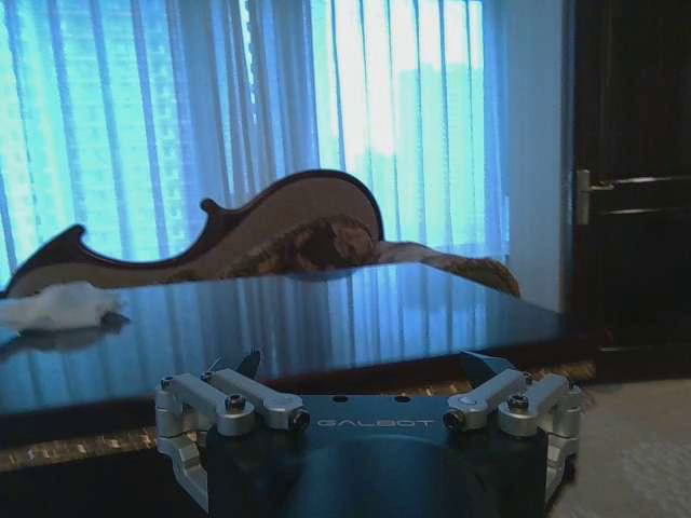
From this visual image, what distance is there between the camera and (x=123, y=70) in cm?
228.3

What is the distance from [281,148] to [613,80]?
1703 mm

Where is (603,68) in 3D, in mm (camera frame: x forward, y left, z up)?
(1751, -1102, 808)

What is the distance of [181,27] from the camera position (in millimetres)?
2326

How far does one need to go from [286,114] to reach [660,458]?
2372mm

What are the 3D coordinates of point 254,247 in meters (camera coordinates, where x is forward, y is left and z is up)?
(1.785, 0.362, 0.057)

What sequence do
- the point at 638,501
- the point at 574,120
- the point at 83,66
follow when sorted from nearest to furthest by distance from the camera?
1. the point at 638,501
2. the point at 574,120
3. the point at 83,66

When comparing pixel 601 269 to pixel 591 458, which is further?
pixel 601 269

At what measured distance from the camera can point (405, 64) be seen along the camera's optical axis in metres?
2.637

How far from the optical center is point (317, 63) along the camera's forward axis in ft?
8.312

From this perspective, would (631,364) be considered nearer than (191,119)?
Yes

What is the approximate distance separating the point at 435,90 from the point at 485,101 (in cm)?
35.8

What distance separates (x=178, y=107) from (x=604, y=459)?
256.3cm

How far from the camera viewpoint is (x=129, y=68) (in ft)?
7.505

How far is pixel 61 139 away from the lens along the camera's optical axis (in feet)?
7.394

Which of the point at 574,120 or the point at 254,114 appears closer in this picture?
the point at 574,120

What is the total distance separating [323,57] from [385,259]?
5.017 feet

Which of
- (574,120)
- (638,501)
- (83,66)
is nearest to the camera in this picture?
(638,501)

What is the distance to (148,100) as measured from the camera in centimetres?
233.0

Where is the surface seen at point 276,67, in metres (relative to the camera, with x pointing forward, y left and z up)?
(2.492, 0.374, 1.149)

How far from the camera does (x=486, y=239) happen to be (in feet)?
9.450

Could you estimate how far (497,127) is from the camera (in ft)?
9.157

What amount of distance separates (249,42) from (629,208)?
216.2cm
